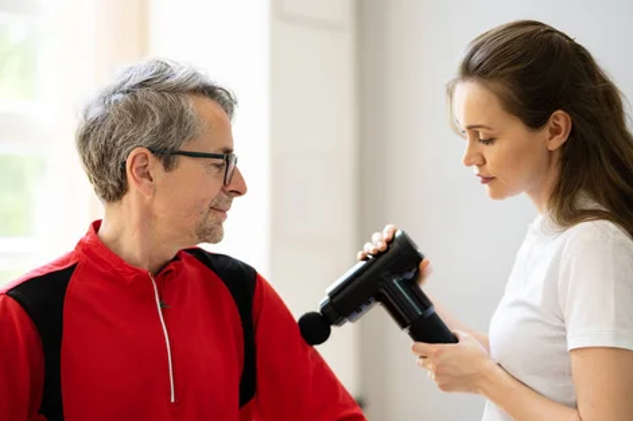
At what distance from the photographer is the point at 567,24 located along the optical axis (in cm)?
265

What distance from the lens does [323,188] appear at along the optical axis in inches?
120

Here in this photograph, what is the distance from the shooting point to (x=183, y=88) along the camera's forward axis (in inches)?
65.9

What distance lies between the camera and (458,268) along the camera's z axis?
2940 millimetres

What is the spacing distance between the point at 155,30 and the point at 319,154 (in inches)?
28.5

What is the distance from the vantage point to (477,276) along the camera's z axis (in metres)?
2.88

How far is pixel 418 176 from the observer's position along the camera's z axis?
3.08 meters

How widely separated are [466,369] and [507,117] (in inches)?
17.4

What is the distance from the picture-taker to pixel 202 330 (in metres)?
1.69

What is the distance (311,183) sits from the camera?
3.01 m

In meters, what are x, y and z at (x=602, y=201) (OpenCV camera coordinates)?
(0.48, -0.02, 1.49)

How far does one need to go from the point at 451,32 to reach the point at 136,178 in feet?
5.35

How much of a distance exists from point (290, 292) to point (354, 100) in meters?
0.76

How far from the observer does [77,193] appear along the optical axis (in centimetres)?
303

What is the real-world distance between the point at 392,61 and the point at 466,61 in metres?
1.61

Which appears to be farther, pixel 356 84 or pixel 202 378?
pixel 356 84

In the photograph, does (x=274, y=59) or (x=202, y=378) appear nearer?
(x=202, y=378)

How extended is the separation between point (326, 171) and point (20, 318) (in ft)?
5.44

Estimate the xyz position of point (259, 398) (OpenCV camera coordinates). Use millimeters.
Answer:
(-114, 376, 1775)

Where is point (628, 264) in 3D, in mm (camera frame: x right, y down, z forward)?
(497, 86, 1411)
